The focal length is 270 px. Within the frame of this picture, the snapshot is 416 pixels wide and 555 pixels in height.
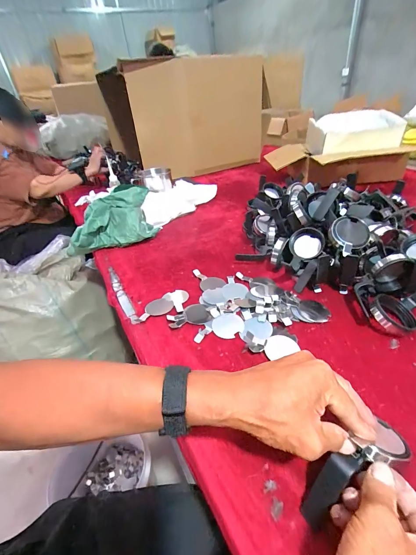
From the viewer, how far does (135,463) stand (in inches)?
36.01

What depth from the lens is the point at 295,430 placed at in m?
0.24

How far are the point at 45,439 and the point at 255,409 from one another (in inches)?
7.93

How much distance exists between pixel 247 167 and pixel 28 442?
1462 mm

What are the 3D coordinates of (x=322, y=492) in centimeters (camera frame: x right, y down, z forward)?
(11.8, 22.1, 28.2)

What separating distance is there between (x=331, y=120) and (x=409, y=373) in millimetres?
1017

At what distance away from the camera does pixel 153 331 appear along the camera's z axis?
1.655 feet

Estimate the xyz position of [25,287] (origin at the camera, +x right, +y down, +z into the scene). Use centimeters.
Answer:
(-59.3, 3.2, 89.1)

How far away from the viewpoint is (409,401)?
364mm

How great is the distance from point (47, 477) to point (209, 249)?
3.494 feet

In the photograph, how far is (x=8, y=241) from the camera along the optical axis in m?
1.39

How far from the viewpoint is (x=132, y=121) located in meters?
2.02

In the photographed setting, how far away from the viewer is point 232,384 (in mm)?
267

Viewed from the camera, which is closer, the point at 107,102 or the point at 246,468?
the point at 246,468

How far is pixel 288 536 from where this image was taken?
0.859ft

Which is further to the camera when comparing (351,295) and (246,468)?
(351,295)

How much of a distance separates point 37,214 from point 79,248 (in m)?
0.77

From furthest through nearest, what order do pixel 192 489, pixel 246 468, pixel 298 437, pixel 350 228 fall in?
pixel 350 228, pixel 192 489, pixel 246 468, pixel 298 437

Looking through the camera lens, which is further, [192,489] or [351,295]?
[351,295]

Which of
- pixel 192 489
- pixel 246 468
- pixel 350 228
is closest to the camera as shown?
pixel 246 468

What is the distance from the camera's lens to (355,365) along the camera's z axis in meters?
0.41

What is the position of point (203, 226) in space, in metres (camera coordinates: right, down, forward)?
(-0.014, -0.170, 0.911)

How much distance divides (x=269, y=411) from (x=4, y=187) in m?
1.47
